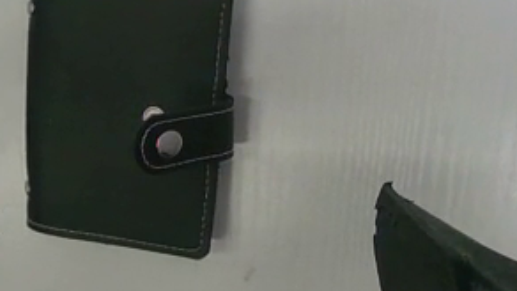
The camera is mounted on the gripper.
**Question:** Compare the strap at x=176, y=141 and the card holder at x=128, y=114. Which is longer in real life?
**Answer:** The card holder.

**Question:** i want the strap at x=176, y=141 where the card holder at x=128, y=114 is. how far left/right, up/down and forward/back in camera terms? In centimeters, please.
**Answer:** 2 cm to the left, 1 cm up, 2 cm forward.

